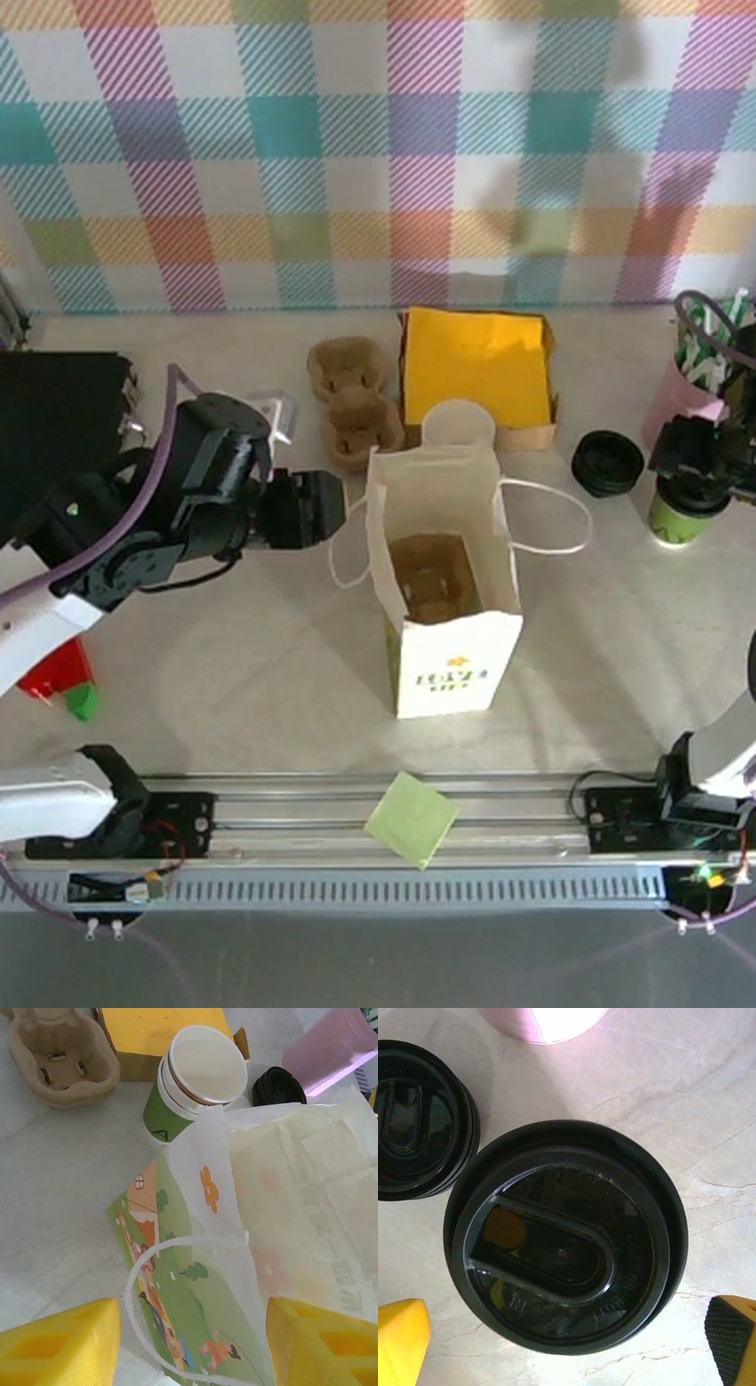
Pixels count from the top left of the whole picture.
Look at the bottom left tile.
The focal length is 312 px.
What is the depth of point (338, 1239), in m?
0.253
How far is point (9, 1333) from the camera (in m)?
0.070
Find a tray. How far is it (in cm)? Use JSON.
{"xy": [96, 1069], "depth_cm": 37.3}
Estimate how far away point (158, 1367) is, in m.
0.359
